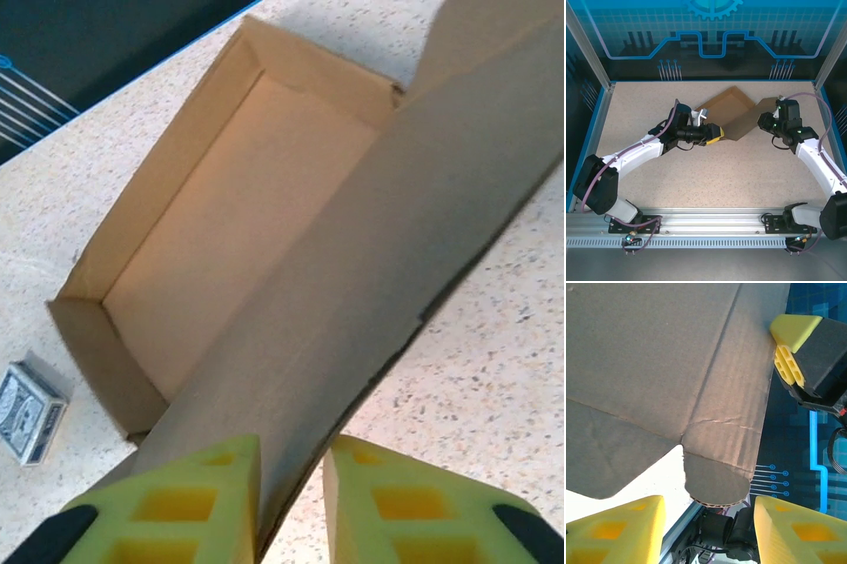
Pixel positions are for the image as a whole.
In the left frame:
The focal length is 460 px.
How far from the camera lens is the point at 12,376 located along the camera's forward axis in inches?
17.84

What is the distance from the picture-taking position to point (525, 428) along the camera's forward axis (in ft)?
0.775

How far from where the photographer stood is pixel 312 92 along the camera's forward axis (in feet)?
1.177

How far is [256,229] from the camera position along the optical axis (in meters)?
0.360

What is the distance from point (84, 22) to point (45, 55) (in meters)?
0.068

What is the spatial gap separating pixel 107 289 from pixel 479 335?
329 mm

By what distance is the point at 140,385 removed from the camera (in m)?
0.373

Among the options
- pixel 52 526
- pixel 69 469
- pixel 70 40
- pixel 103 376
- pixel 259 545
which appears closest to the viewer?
pixel 52 526

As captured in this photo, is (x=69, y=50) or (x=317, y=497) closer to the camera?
(x=317, y=497)

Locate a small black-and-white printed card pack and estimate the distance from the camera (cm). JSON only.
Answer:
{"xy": [24, 413], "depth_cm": 42.8}

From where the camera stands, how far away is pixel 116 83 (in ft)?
1.769

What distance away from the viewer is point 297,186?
0.350 m

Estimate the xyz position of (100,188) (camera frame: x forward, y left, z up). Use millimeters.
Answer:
(489, 193, 99)

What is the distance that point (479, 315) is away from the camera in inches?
10.35

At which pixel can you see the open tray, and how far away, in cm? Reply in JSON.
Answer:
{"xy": [224, 223], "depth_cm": 37.9}

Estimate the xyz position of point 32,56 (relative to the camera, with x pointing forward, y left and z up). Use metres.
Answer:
(0.495, 0.269, 0.243)

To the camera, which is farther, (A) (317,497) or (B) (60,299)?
(B) (60,299)

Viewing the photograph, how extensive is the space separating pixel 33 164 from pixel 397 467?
63.1 centimetres

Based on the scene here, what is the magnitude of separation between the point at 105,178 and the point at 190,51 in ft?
0.523
